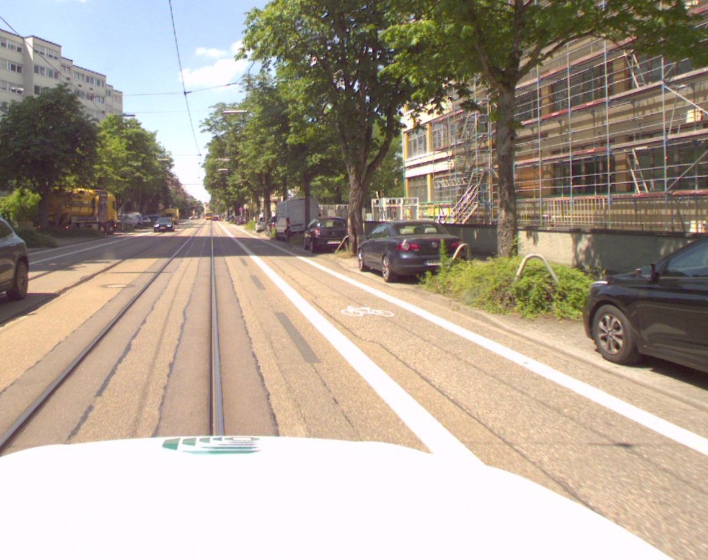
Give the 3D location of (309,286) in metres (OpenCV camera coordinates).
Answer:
(-1.05, 0.14, 12.93)

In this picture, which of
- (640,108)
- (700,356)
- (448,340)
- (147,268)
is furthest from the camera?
(640,108)

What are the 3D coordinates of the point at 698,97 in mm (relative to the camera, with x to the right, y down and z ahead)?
(12035, -6742, 25237)

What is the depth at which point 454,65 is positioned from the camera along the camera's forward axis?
13135 mm

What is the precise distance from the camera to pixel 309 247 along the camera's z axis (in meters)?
27.8

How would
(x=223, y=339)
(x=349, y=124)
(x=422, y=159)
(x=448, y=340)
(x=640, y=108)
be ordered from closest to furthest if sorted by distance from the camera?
(x=223, y=339) < (x=448, y=340) < (x=349, y=124) < (x=640, y=108) < (x=422, y=159)

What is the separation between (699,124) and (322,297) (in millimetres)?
20045

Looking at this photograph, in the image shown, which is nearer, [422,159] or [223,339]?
[223,339]

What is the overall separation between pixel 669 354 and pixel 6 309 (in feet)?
28.7

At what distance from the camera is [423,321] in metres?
9.14

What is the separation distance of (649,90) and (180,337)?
2353cm

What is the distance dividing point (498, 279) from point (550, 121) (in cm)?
2519

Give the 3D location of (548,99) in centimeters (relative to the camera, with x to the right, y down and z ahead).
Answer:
(977, -958, 3471)

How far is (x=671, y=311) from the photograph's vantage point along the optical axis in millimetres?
6375

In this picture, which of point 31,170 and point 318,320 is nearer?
point 318,320

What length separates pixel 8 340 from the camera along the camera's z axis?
21.8 feet

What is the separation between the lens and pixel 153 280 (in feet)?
45.4

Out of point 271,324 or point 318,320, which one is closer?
point 271,324

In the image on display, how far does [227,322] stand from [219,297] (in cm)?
259

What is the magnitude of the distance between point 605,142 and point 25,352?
2948 centimetres

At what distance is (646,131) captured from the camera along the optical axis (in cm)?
2828

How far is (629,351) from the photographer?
700 centimetres

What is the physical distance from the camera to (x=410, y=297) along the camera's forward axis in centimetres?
1191
